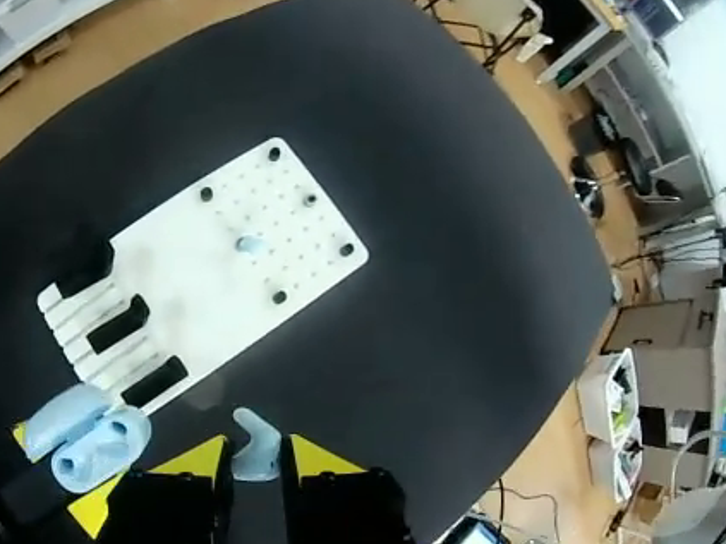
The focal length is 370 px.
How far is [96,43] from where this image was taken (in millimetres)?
980

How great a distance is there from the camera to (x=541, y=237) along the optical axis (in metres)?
0.47

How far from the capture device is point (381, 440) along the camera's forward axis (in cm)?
34.3

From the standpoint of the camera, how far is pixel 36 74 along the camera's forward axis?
2.847 feet

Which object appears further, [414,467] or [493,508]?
[493,508]

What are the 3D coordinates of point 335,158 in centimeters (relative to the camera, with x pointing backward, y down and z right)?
(-37.5, -12.1, -2.5)

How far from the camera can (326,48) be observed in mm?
404

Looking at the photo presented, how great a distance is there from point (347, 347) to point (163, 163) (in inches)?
10.18

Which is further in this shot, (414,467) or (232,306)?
(414,467)

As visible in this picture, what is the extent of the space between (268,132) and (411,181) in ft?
0.54

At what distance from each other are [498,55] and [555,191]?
45.83 inches

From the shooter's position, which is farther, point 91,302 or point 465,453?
point 465,453

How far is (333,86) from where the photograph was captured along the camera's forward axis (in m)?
0.39

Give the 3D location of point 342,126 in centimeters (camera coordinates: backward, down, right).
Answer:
(-38.7, -16.4, -1.6)

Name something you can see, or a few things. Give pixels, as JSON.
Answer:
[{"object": "small pale blue earbud", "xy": [254, 445]}]

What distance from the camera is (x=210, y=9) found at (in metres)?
1.17

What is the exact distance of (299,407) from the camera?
1.046ft

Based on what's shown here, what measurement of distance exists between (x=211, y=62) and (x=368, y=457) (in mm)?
470
